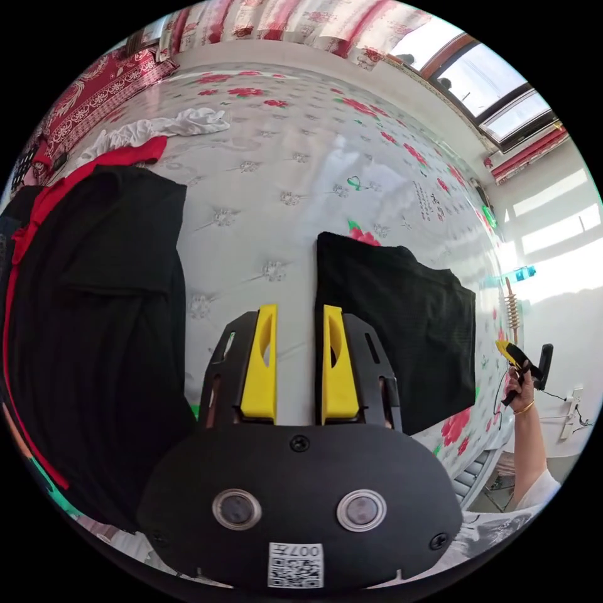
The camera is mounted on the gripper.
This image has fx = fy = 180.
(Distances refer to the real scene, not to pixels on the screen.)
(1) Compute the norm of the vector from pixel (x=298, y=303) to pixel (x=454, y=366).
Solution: 47.2cm
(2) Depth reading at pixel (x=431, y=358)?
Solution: 33.9cm
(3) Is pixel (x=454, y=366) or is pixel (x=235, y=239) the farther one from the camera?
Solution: pixel (x=454, y=366)
